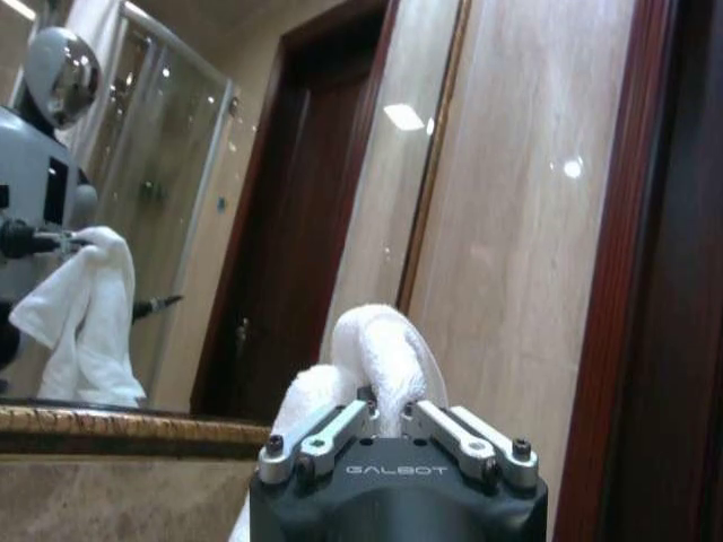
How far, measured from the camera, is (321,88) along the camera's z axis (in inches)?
63.80

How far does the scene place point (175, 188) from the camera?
6.473ft

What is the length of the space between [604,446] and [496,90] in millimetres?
694

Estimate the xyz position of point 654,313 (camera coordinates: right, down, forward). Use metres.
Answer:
(0.591, 0.061, 0.747)

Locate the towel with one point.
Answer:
(377,344)

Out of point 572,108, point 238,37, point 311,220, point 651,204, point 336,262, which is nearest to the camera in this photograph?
point 651,204

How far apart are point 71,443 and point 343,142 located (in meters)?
1.149

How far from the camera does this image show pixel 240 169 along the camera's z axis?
1.784 meters

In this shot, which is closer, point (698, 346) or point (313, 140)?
point (698, 346)

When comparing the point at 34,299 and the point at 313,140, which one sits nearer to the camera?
the point at 34,299

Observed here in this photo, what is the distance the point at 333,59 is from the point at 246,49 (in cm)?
73.4

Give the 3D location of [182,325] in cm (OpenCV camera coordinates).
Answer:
(-85.9, 18.4, 172.0)

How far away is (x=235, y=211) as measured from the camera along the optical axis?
1.689 metres

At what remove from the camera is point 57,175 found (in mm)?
985

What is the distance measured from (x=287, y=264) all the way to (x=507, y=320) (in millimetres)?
911

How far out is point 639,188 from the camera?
27.99 inches

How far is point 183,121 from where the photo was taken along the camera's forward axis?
2005 millimetres

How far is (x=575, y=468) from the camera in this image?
0.670m
